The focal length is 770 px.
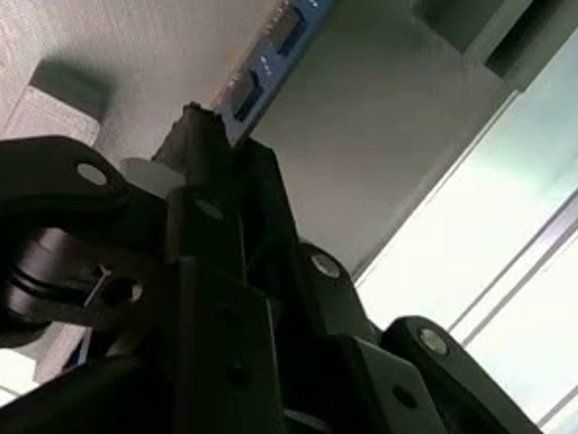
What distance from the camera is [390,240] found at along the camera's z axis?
0.665 ft

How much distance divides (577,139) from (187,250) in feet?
0.402

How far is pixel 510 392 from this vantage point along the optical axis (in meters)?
0.234

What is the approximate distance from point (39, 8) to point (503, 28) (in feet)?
0.297

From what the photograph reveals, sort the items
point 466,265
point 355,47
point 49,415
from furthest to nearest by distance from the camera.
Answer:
point 466,265, point 355,47, point 49,415

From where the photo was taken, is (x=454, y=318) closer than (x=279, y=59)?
No

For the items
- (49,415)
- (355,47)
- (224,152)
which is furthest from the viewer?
(355,47)

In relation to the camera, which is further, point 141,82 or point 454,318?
point 454,318

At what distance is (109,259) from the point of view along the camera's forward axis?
0.107 meters

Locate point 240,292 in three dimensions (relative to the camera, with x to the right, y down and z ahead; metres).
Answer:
(-0.007, 0.010, 0.102)

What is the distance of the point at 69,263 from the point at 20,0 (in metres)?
0.075

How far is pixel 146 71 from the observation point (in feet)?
0.541

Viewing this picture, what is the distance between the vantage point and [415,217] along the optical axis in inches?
7.87

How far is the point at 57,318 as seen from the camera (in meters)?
0.107

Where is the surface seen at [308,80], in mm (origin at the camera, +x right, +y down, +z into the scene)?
(4, -30, 172)

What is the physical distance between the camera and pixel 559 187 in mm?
202

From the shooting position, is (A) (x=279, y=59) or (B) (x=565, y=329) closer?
(A) (x=279, y=59)

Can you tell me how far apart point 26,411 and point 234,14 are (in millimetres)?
108

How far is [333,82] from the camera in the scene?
0.173 meters

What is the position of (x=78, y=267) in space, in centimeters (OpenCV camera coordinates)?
(-3.0, 0.7, 10.6)

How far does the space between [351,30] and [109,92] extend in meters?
0.053

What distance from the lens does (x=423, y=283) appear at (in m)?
0.211

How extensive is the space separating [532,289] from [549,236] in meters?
0.016
